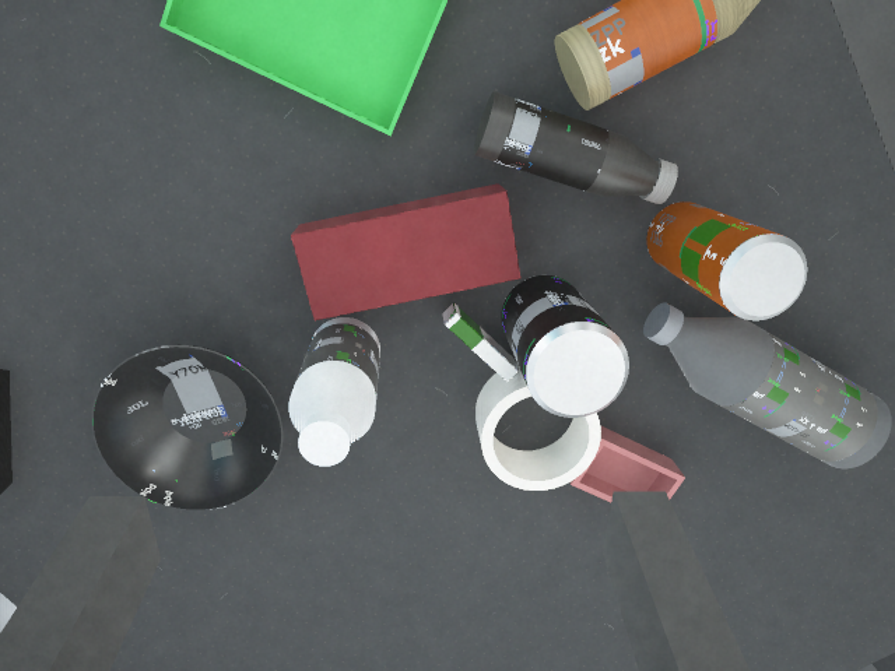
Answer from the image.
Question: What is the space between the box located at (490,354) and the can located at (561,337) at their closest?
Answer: around 0.9 cm

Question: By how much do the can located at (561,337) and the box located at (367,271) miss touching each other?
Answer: around 1.5 cm

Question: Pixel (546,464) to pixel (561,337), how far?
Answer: around 17.7 cm

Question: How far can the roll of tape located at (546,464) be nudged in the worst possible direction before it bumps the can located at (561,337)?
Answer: around 0.7 cm

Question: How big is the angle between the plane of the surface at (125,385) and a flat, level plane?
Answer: around 52 deg

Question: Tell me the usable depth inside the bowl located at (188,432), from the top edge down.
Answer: around 4.3 cm

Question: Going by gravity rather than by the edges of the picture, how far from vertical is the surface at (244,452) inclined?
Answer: around 45 deg

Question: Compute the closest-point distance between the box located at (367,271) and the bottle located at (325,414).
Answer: around 1.4 cm

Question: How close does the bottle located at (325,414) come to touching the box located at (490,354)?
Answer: around 5.5 cm

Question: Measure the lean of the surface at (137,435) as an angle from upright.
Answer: around 43 deg

